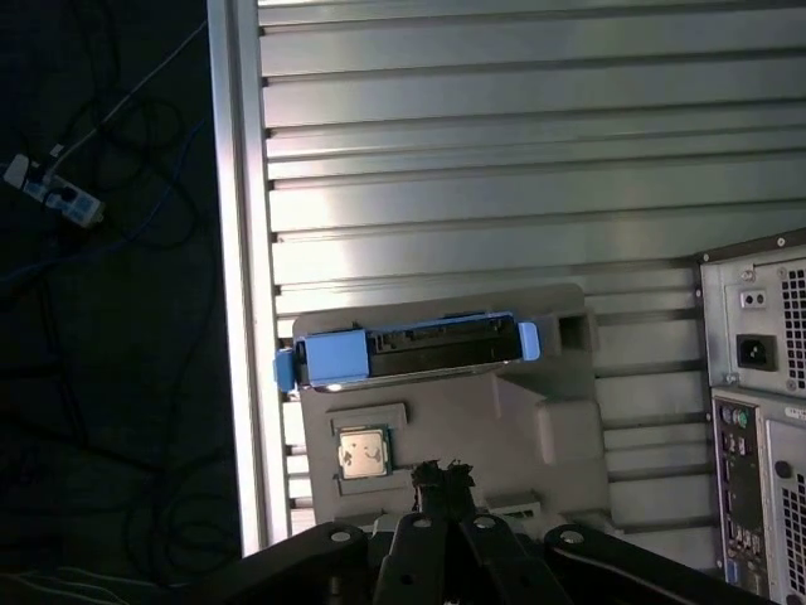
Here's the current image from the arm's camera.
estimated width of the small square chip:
3.6 cm
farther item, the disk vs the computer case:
the computer case
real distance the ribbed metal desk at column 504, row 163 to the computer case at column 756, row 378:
23.3 cm
